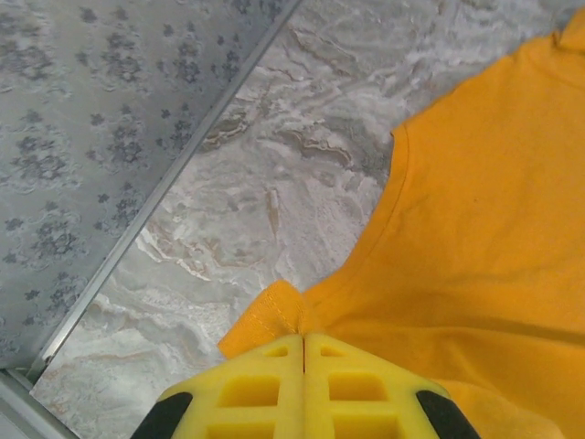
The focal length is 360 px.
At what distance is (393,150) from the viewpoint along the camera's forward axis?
35.1cm

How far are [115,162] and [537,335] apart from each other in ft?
1.356

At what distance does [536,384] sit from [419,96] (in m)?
0.280

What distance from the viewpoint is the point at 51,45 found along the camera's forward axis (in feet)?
0.890

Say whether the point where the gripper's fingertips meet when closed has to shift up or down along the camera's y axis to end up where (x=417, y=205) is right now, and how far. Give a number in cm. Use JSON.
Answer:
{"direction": "up", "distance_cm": 4.9}

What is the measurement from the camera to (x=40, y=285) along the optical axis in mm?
355

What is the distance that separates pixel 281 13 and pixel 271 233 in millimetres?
291

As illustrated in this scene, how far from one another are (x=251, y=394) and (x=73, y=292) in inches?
15.68

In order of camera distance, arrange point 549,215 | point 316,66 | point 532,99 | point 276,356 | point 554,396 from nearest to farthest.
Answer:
point 276,356
point 554,396
point 549,215
point 532,99
point 316,66

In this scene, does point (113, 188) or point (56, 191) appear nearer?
point (56, 191)

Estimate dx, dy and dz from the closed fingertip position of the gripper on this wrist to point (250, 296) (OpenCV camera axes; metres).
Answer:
(-0.044, 0.035, 0.237)

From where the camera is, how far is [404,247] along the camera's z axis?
0.321m

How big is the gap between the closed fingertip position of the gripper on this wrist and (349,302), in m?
0.223

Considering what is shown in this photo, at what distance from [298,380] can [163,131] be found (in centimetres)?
40.1

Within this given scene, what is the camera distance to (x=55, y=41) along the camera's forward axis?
272mm

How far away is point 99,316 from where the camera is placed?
1.135ft

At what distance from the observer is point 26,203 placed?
1.006 feet

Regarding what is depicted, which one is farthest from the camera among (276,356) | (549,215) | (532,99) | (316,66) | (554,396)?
(316,66)

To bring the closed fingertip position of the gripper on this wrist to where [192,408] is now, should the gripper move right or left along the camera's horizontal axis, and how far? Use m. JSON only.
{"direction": "left", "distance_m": 0.019}

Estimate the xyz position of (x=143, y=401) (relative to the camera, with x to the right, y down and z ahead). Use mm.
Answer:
(-135, 159, 313)

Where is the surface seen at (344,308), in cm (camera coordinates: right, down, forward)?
(4.0, 7.6, 30.7)

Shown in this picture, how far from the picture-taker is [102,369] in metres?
0.328

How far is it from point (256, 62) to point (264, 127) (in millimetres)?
98

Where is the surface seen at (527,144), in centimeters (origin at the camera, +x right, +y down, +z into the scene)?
(21.7, -7.0, 33.3)

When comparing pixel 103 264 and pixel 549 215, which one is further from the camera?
pixel 103 264

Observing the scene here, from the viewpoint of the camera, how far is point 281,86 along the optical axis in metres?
0.408
